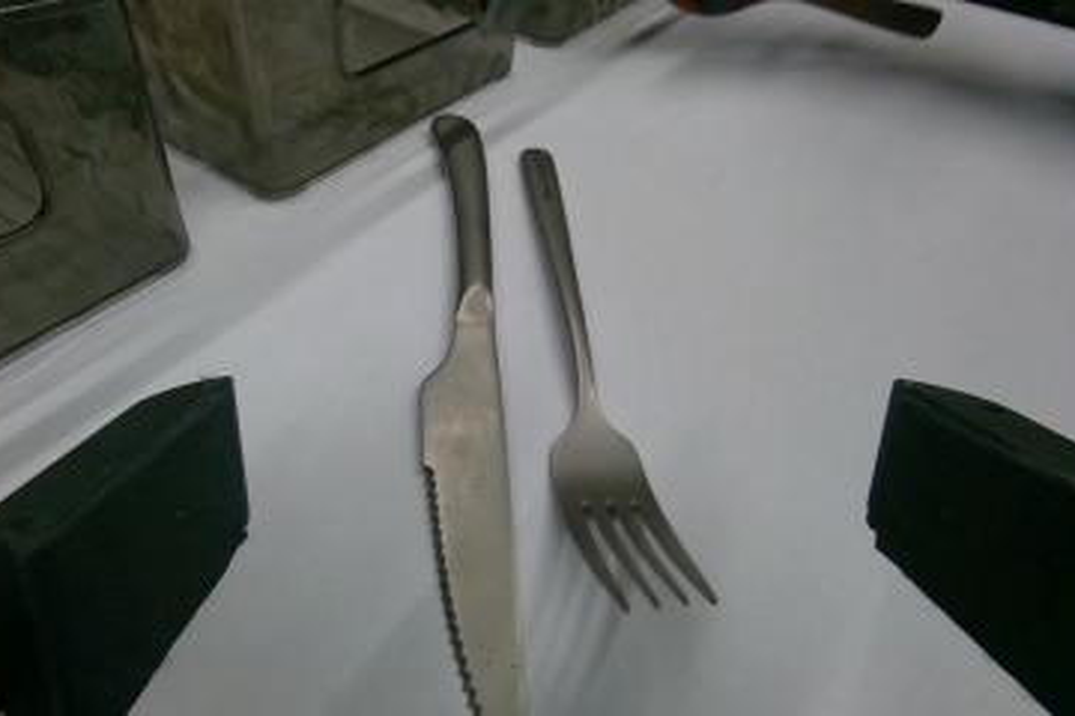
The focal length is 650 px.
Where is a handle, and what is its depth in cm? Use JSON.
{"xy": [536, 159], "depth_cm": 25.0}
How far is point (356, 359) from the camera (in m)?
0.177
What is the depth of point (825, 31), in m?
0.390
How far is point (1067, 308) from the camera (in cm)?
22.8
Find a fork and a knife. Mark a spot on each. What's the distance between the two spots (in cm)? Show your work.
Fork: at (601, 484), depth: about 15.6 cm
Knife: at (461, 395), depth: about 17.1 cm
Difference across the image: about 4.0 cm
Depth difference = 17.1 - 15.6 = 1.5 cm
Distance = sqrt(difference across the image^2 + depth difference^2) = sqrt(4.0^2 + 1.5^2) = 4.3 cm
